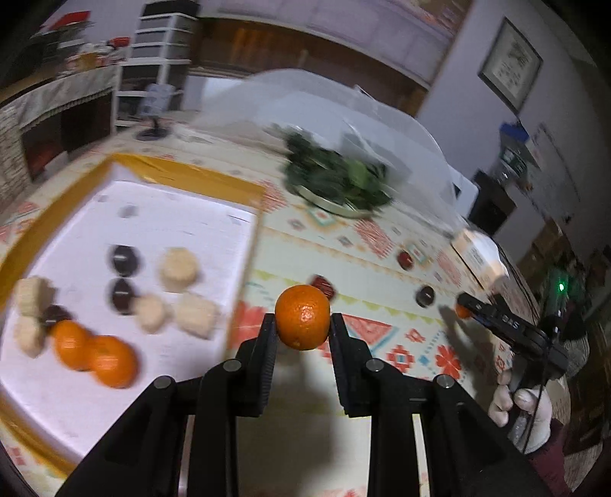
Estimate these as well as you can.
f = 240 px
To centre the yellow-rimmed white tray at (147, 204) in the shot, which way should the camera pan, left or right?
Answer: left
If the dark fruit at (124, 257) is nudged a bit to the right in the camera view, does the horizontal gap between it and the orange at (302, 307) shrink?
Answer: yes
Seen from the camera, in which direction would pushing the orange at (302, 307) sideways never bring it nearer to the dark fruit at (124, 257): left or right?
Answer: right
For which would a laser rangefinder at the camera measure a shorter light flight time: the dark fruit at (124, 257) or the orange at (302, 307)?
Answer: the orange
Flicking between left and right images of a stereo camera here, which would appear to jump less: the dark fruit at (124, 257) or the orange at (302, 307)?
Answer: the dark fruit
